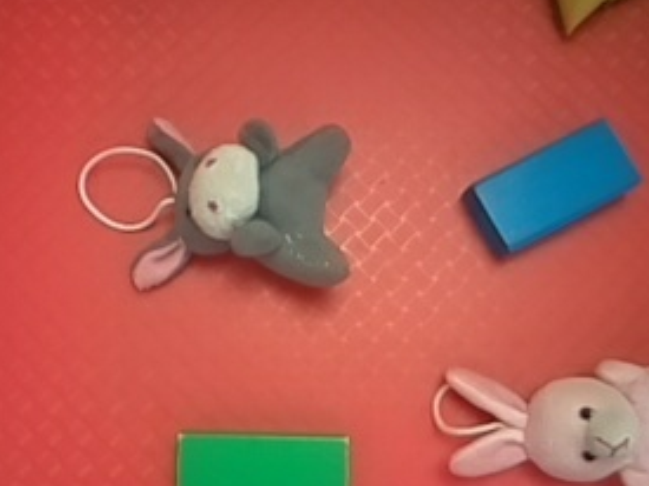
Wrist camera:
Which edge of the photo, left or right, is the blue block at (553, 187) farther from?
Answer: left
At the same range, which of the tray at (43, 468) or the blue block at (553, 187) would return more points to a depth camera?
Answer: the tray
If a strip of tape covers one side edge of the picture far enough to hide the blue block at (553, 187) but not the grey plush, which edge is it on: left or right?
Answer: right
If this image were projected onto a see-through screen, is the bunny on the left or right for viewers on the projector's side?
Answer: right
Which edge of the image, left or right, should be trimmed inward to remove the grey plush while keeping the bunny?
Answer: left
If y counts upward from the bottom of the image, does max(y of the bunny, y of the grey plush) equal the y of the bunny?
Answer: no
